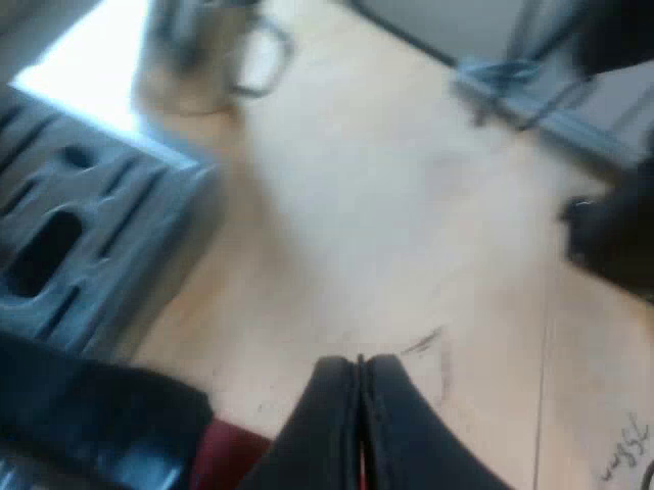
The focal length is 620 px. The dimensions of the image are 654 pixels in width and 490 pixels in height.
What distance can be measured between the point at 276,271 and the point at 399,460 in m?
0.321

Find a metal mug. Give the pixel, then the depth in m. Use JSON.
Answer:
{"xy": [209, 52], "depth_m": 0.410}

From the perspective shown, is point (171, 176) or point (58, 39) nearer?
point (171, 176)

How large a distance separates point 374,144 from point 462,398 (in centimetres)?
22.1

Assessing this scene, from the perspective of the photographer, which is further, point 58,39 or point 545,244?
point 545,244

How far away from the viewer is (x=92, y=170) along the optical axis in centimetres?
32.7

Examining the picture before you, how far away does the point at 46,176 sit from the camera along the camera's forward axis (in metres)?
0.315

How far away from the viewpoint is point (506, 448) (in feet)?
1.257

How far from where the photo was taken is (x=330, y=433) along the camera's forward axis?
87mm

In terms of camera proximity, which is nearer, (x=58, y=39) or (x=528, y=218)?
(x=58, y=39)

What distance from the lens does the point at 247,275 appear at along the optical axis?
38.6 centimetres

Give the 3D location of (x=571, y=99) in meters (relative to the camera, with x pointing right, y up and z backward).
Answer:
(0.222, 0.151, -0.586)

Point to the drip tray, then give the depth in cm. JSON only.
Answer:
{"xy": [92, 235], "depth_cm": 30.5}

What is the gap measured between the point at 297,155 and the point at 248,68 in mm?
93

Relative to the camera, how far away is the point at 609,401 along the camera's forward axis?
1.430 ft

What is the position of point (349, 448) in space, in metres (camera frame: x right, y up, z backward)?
(0.002, -0.028, -0.093)

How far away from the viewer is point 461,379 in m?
0.401

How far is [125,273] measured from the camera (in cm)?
29.8

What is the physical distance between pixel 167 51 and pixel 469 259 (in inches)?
10.22

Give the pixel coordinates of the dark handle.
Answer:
(92,420)
